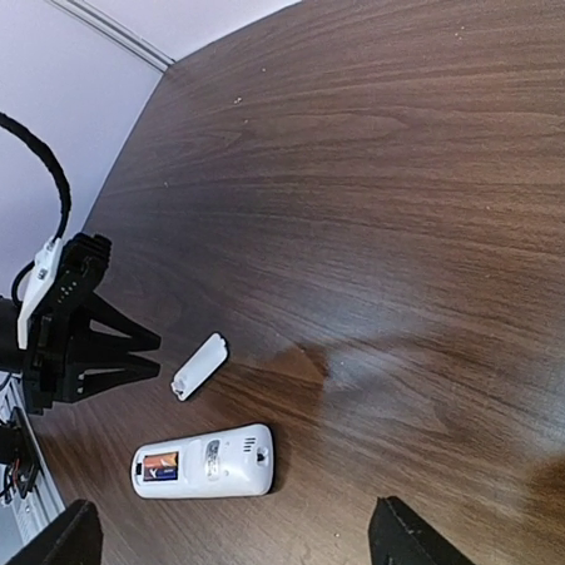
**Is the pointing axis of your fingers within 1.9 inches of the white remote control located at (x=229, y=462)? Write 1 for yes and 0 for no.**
0

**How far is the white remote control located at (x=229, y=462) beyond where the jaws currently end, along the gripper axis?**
127 millimetres

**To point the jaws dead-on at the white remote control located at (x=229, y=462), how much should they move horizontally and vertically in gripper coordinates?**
left 1 millimetre / down 108 millimetres

